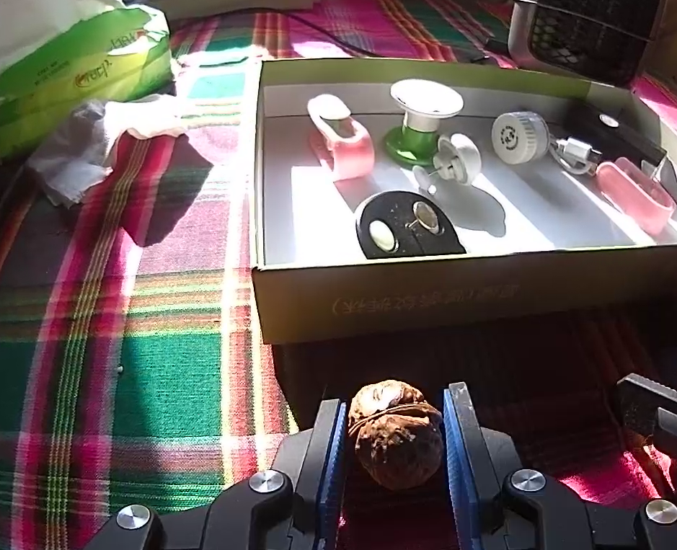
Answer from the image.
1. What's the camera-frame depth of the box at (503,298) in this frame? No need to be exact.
138 mm
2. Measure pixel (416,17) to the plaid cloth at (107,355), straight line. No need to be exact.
414 mm
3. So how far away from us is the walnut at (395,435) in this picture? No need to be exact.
97 mm
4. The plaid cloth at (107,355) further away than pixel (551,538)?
yes
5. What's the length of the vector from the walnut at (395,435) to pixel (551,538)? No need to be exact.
45 mm
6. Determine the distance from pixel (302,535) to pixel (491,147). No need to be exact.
215 mm
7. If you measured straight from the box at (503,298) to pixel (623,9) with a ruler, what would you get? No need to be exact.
281 mm
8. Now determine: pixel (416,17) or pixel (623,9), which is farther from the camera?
pixel (416,17)
